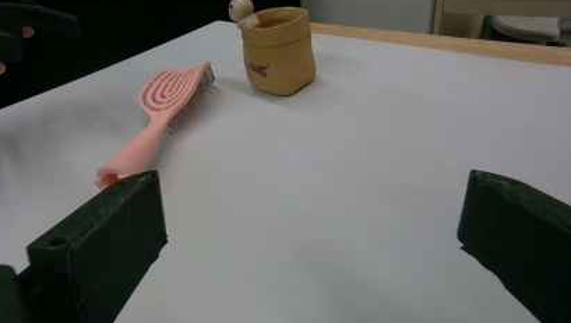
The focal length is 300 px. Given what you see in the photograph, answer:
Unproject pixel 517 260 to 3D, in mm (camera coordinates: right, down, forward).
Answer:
(49, 21, 65)

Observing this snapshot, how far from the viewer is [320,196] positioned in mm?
220

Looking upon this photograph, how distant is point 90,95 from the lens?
0.462 meters

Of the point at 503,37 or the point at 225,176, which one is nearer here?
the point at 225,176

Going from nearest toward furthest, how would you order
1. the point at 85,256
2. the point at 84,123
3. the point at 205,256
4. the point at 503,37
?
1. the point at 85,256
2. the point at 205,256
3. the point at 84,123
4. the point at 503,37

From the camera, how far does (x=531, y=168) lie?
0.205m

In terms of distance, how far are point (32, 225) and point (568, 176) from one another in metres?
0.399

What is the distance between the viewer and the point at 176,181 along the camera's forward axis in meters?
0.263

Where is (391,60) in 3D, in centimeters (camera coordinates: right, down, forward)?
(12.8, -12.2, 36.7)

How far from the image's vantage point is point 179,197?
0.246m

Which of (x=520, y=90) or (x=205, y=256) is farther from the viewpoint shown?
(x=520, y=90)

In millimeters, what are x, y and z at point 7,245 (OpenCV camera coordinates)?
(-221, 67, 238)

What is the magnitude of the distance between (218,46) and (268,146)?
12.94 inches

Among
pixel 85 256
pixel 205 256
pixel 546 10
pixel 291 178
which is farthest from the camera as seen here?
pixel 546 10

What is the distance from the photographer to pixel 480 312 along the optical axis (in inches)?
5.69

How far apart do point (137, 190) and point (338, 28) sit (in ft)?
1.756

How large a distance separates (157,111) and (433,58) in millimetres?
318

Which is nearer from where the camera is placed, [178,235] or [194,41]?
[178,235]

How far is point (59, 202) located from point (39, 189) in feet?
0.136

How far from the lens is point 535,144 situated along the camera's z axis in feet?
0.725

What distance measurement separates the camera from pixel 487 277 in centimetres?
15.6

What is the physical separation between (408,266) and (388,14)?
148.8 cm

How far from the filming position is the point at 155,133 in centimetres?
28.8
